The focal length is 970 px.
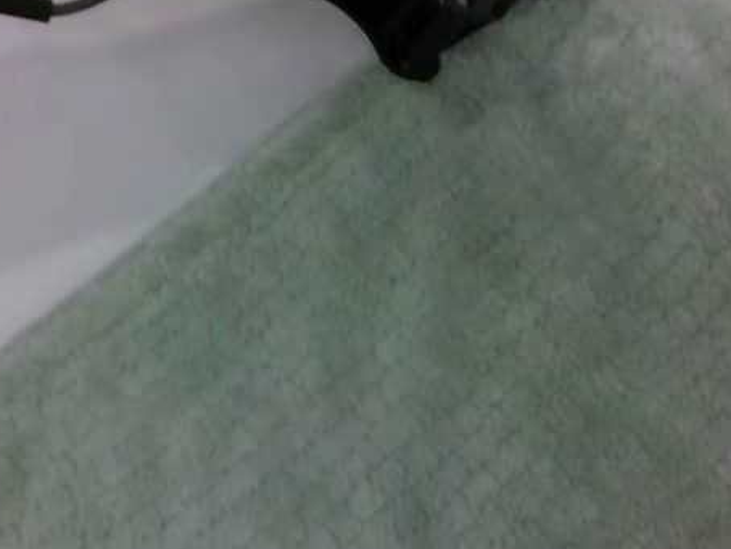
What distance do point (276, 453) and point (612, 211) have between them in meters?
0.107

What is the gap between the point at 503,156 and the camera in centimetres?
26.7

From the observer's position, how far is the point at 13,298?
0.941 feet

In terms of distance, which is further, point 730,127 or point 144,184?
point 144,184

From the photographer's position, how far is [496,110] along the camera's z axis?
0.274 metres

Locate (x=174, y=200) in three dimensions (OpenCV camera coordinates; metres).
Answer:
(-0.057, -0.022, 0.291)

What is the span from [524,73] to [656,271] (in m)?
0.069

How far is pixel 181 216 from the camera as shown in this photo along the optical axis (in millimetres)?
275

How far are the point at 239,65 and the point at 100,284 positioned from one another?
0.085 meters

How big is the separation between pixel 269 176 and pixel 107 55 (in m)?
0.083

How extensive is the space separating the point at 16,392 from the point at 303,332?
8.0 cm

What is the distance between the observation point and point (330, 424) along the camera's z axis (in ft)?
0.800

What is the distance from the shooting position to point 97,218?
293mm

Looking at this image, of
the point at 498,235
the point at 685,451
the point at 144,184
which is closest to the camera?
the point at 685,451

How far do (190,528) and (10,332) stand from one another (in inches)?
3.41

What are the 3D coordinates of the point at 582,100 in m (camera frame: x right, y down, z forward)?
(0.059, -0.047, 0.271)

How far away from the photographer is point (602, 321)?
9.57 inches

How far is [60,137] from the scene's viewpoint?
309 millimetres

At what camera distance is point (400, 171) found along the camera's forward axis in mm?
271

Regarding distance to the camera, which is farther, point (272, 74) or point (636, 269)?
point (272, 74)

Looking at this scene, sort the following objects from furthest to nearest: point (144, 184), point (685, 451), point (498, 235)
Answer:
point (144, 184) > point (498, 235) > point (685, 451)

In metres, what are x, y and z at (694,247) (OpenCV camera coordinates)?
(0.082, -0.007, 0.248)

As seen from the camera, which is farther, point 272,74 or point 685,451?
point 272,74
